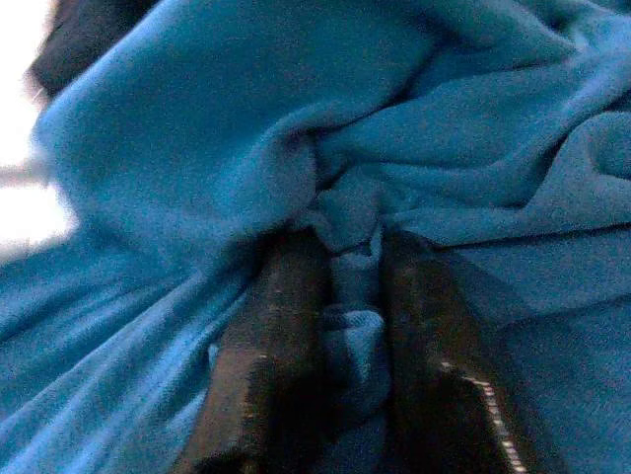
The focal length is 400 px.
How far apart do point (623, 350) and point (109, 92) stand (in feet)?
0.368

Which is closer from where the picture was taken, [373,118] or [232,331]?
[232,331]

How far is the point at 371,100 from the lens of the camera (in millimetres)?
94

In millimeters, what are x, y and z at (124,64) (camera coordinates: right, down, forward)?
(-34, -30, 72)

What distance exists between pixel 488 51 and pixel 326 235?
0.057 metres

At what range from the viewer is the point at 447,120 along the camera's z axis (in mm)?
92

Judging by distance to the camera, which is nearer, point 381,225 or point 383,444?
point 383,444

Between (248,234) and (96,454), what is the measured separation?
0.152 feet

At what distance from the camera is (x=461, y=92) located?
3.64 inches

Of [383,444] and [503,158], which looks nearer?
[383,444]

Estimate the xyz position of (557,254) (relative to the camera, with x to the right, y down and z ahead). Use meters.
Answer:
(0.055, 0.005, 0.091)

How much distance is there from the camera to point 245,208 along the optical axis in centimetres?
7.8

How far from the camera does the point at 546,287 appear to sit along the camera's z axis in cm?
8.8

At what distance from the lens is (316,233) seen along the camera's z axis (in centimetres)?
8.8

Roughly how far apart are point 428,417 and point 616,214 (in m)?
0.063

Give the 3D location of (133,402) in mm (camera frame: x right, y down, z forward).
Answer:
(-34, 32, 74)

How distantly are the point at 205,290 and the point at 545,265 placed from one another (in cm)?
7.6

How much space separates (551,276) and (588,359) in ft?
0.062

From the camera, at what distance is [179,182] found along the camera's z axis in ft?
0.252

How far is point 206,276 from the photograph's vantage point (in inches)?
3.32

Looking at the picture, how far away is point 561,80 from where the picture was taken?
0.092m
